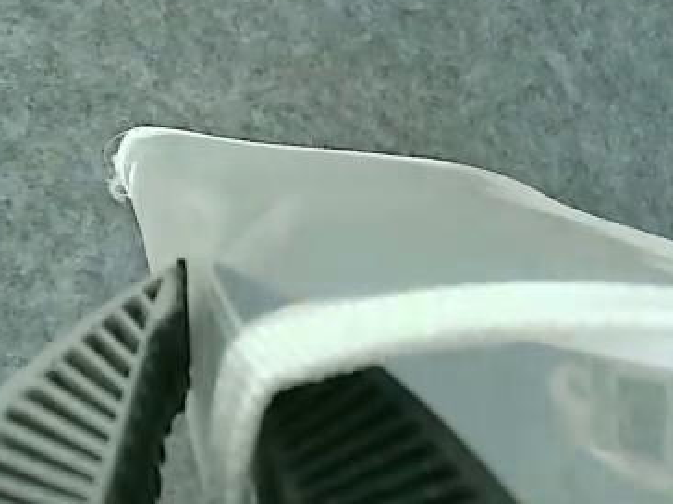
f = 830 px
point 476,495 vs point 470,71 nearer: Point 476,495.
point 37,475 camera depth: 95 mm.
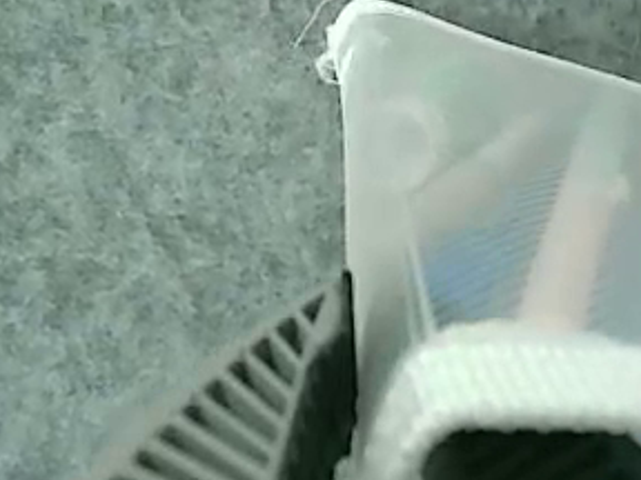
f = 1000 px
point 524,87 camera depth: 261 mm.
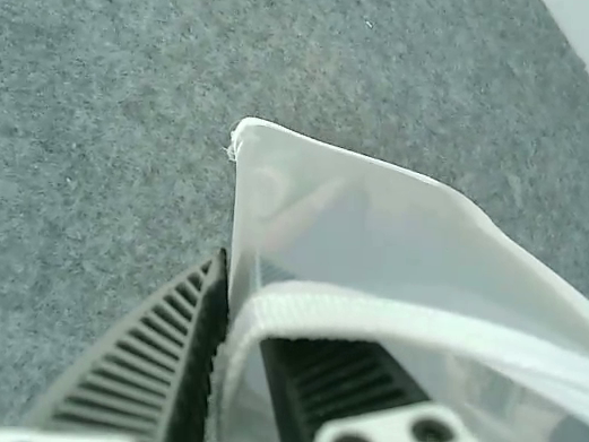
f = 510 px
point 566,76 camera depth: 410 mm.
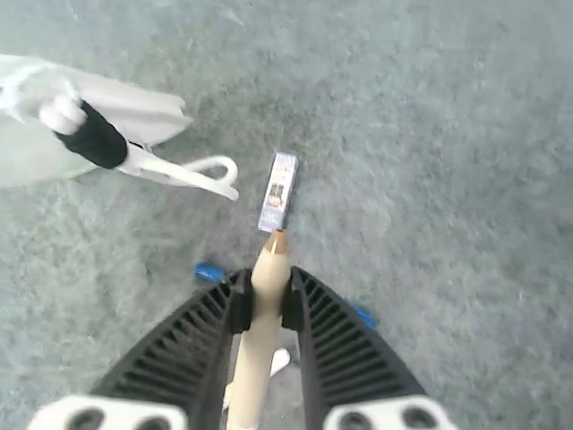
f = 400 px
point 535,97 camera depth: 316 mm.
